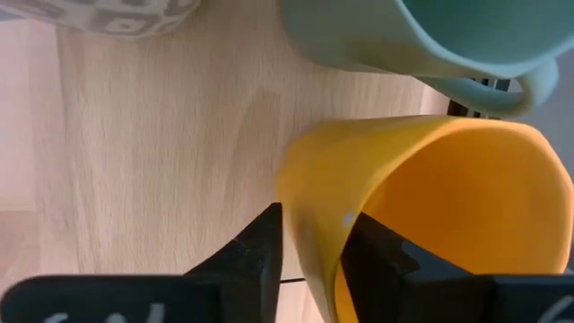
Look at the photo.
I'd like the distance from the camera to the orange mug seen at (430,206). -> Close to 0.142 m.
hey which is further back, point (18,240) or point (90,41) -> Point (18,240) is further.
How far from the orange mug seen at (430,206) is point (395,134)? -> About 0.075 m apart.
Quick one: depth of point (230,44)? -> Maybe 0.150 m.
